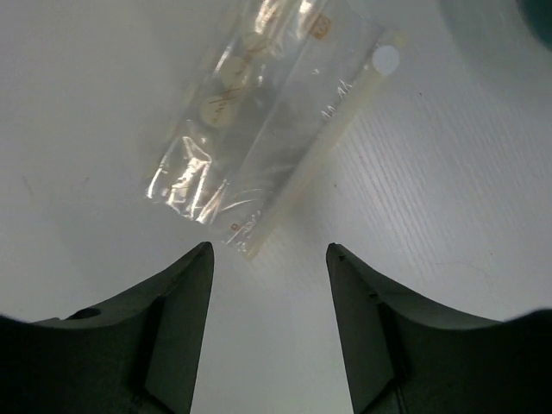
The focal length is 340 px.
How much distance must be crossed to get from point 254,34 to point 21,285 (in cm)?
25.4

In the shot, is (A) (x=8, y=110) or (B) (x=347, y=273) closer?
(B) (x=347, y=273)

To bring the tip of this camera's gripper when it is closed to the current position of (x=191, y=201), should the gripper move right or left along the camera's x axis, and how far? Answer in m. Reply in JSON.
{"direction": "left", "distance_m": 0.056}

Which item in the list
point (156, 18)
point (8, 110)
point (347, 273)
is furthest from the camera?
point (8, 110)

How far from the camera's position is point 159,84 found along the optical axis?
212 millimetres

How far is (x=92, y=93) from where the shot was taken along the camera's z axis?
21.8cm

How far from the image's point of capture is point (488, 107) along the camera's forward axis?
0.639 feet

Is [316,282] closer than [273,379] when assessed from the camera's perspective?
Yes

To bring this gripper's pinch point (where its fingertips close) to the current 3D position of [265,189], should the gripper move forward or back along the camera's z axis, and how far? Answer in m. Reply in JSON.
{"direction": "forward", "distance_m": 0.071}

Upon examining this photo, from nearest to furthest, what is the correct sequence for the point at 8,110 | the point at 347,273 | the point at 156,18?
the point at 347,273
the point at 156,18
the point at 8,110

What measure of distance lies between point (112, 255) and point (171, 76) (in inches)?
5.25

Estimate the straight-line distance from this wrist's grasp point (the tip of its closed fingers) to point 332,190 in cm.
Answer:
8.3

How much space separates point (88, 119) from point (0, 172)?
81 mm

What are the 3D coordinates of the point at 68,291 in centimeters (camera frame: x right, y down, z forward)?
(-16.0, 6.2, 25.5)

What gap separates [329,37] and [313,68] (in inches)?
0.75

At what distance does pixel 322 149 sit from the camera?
0.690ft

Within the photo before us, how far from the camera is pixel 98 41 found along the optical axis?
0.21 m

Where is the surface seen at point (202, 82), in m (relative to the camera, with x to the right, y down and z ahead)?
(-0.047, -0.079, 0.208)

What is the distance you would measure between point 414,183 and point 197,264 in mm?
150

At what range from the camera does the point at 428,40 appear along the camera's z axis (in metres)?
0.19

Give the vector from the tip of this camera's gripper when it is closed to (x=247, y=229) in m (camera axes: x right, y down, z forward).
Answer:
(-0.019, -0.006, 0.079)

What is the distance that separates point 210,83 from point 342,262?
0.14 meters

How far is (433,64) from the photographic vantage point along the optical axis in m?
0.19

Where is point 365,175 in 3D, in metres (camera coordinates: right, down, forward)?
(0.055, -0.022, 0.211)

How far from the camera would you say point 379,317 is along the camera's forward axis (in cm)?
8.0

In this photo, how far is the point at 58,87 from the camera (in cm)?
21.9

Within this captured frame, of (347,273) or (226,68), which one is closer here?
(347,273)
